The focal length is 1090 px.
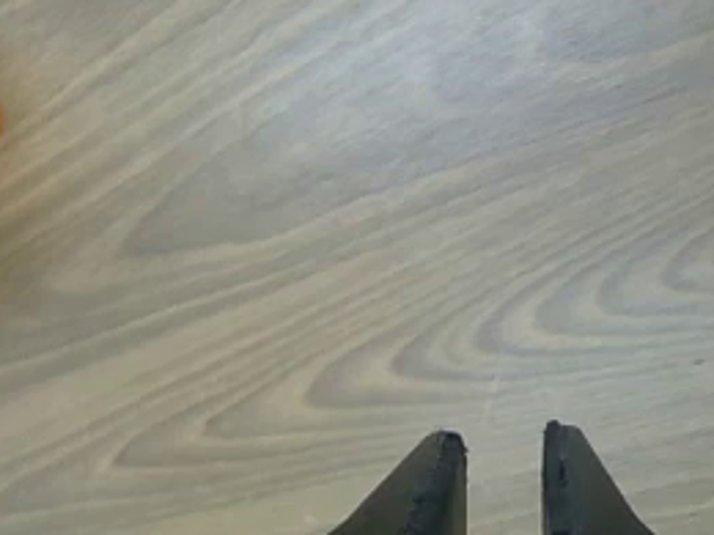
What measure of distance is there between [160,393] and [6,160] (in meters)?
0.091

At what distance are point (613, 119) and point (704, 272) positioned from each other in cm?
4.6

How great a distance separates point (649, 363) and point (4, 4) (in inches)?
8.84

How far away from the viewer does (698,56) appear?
10.14 inches

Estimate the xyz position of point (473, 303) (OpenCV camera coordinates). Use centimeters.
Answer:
(3.4, 1.0, 31.0)

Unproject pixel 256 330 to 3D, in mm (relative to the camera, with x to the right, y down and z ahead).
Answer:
(-30, 20, 350)

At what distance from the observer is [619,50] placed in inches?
10.51

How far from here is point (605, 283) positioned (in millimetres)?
288

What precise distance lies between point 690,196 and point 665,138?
0.016m

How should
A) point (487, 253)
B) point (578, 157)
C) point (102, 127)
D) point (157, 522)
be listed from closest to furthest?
point (578, 157) < point (487, 253) < point (102, 127) < point (157, 522)

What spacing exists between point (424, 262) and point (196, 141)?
7.9 centimetres

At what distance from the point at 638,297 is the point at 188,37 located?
150mm

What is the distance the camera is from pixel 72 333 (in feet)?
1.276

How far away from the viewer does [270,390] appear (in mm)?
356

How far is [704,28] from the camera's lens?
0.836 ft

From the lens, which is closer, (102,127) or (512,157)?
(512,157)

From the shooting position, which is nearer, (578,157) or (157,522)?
(578,157)

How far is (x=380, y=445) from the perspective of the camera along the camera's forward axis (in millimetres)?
342

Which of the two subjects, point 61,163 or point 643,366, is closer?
point 643,366

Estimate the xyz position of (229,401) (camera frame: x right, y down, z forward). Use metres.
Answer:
(-0.041, 0.044, 0.366)

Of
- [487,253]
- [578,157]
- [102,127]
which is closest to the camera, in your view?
[578,157]

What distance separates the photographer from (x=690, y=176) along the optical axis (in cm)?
26.7

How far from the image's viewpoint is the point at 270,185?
33.1 cm
